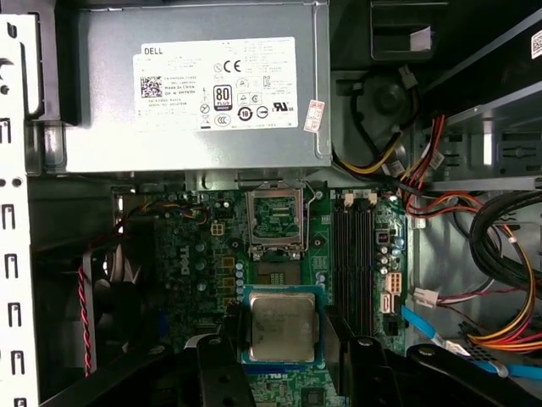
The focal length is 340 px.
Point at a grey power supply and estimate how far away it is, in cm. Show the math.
Location: (190, 85)
Edge pixels: (80, 86), (329, 86)
Span in the image = 329 - 80 = 249 px
Actual span ≈ 12.0 cm
Distance = focal length * actual span / span in the image = 340 * 12.0 / 249 = 16.4 cm
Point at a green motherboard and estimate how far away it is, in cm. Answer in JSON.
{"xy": [199, 271], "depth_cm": 30.9}
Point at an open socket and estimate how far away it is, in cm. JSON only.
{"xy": [275, 273], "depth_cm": 30.6}
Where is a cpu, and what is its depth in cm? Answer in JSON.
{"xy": [284, 326], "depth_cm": 15.5}
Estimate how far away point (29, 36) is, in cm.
14.6
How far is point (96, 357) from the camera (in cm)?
16.2
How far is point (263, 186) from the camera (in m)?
0.285
